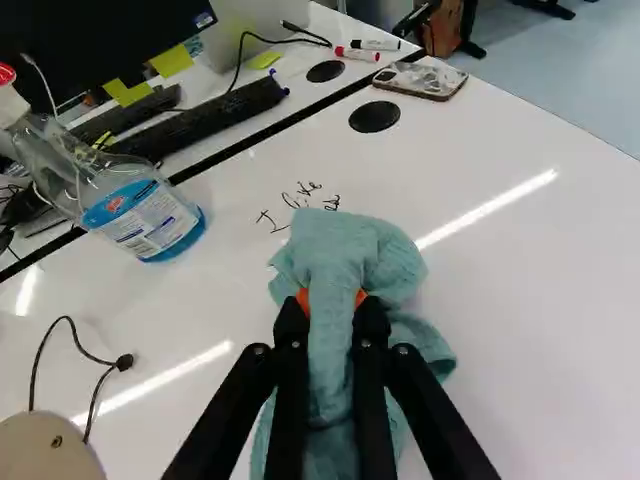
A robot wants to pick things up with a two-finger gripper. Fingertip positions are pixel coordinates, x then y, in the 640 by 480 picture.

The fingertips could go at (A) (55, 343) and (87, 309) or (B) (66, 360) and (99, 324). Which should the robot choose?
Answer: B

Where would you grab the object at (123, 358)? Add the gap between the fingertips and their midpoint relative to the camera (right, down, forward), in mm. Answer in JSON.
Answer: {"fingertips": [[81, 363], [97, 341]], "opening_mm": 27, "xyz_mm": [-296, 128, 287]}

